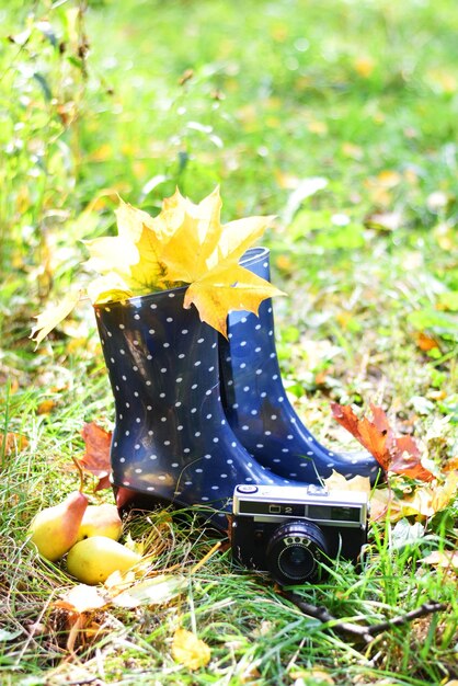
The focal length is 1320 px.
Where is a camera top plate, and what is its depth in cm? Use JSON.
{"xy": [301, 504], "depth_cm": 119.0}
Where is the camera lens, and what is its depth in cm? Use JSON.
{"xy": [296, 552], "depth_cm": 119.1}
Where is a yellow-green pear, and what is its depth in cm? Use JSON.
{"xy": [99, 559], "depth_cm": 120.8}
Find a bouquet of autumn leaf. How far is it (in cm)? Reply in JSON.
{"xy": [173, 262], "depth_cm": 119.6}
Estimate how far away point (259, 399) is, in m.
1.347
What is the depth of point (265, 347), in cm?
134.8
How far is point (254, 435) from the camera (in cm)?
135.2
